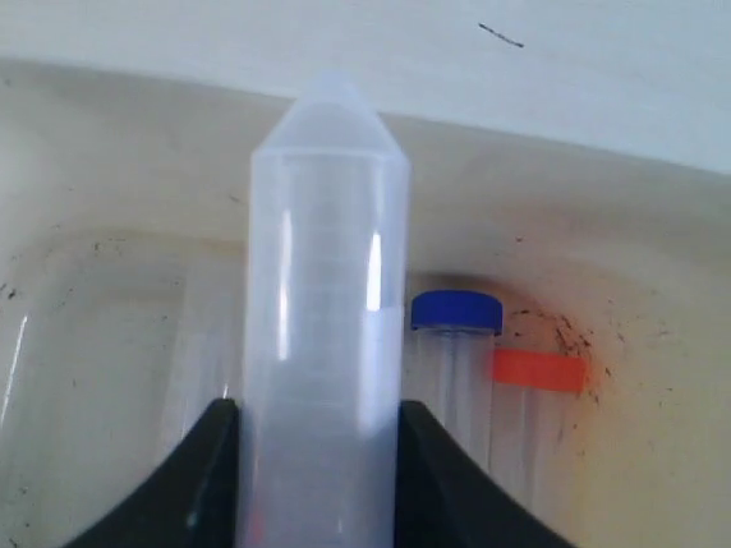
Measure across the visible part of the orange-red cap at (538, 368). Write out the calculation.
Actual size ≈ 1.3 cm
Edges: (536, 387), (541, 353)
Size in pixels = √((541 − 536)² + (387 − 353)²) = 34 px
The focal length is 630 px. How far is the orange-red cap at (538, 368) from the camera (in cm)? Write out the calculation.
Distance from the camera = focal length × actual size ÷ size in pixels = 630 × 1.3 ÷ 34 = 24.1 cm
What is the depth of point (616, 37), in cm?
28.4
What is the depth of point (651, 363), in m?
0.20
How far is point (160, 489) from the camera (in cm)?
8.0
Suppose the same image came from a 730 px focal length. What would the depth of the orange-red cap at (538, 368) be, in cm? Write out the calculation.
Distance from the camera = focal length × actual size ÷ size in pixels = 730 × 1.3 ÷ 34 = 27.9 cm
